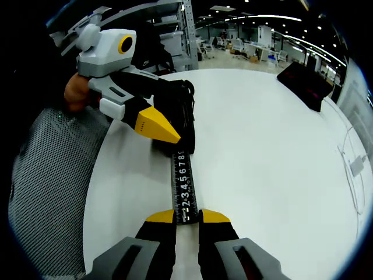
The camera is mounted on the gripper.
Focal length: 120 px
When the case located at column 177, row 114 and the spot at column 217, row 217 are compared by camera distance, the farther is the case located at column 177, row 114.
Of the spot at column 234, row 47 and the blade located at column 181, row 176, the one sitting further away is the spot at column 234, row 47.
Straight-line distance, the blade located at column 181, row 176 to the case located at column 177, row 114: 0.073 meters.
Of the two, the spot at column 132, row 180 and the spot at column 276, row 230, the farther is the spot at column 132, row 180.
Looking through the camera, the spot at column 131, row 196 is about 0.141 meters away.
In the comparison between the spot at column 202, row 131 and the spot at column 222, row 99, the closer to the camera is the spot at column 202, row 131.
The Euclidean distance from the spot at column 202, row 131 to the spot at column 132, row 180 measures 0.126 meters.
